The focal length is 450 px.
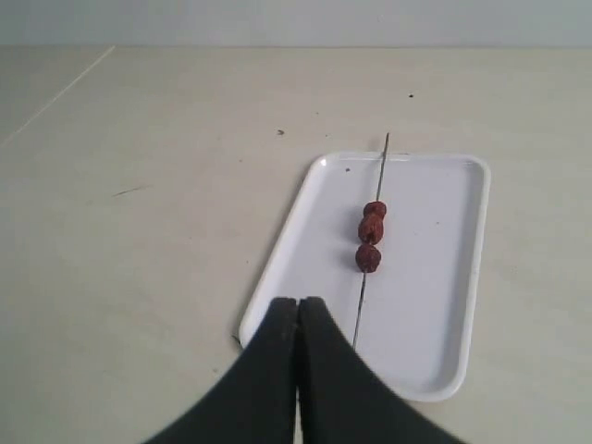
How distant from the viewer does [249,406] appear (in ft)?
0.229

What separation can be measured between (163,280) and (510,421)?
344 mm

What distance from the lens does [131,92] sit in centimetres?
79.2

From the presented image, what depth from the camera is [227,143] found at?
623 mm

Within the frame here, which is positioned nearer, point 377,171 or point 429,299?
point 429,299

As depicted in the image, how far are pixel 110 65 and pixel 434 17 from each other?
0.610 m

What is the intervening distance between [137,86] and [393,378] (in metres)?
0.665

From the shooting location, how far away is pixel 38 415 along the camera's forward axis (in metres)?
0.425

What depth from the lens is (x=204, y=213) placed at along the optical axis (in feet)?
1.778

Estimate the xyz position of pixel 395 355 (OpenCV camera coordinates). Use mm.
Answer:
(81, 122, 368)

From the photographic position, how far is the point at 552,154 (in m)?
0.460

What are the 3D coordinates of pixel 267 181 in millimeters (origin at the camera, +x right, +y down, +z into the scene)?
(-32, -26, 548)

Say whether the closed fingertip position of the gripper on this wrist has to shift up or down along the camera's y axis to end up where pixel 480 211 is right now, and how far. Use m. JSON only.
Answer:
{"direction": "up", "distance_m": 0.026}

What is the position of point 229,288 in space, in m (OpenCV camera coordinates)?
(-0.065, 0.085, 0.459)

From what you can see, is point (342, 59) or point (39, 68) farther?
point (39, 68)

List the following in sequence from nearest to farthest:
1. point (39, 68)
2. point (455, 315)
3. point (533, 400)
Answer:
point (533, 400), point (455, 315), point (39, 68)

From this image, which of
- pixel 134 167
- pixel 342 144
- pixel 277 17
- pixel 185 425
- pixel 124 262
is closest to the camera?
pixel 185 425

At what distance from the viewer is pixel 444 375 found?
34.8cm

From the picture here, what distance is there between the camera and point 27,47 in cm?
108.6

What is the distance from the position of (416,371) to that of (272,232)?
206 millimetres

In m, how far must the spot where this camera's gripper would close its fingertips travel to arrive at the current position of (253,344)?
0.031

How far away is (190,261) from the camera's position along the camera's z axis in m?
0.499

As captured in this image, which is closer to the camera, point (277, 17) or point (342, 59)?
point (342, 59)

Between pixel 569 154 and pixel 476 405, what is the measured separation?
269 millimetres

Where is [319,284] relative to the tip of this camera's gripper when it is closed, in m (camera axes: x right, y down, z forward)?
(0.022, 0.043, 0.310)

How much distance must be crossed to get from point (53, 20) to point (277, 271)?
2.852 feet

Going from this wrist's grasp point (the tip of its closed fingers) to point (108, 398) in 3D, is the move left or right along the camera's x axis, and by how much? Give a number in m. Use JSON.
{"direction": "left", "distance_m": 0.170}
